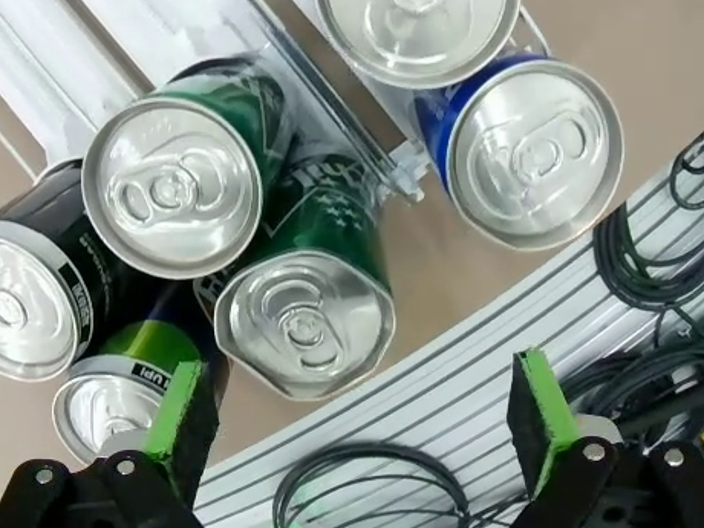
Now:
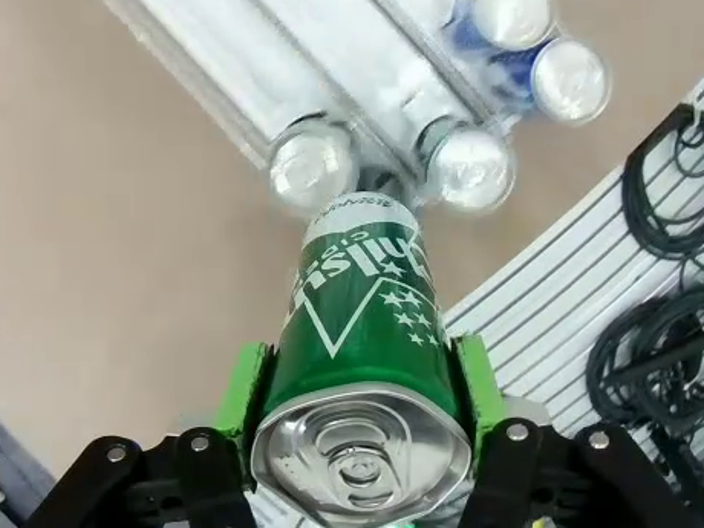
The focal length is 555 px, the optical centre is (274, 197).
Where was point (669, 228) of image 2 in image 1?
[650, 270]
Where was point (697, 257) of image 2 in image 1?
[680, 306]
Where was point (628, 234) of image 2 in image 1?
[595, 277]
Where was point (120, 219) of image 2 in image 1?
out of view
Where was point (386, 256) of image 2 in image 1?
moved
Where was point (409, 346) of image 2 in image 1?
on the gripper
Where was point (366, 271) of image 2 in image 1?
moved
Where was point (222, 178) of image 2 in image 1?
hidden
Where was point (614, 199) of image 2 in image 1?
[583, 232]
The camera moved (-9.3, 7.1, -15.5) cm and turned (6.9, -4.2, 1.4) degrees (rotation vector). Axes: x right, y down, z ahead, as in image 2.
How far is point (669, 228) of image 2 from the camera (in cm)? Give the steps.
Match in image 1: (650, 270)
Lens distortion: too large to triangulate
Depth by eye ≈ 54.6 cm
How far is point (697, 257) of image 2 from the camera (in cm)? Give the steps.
Match in image 1: (680, 306)
Lens distortion: too large to triangulate
Depth by eye ≈ 54.5 cm
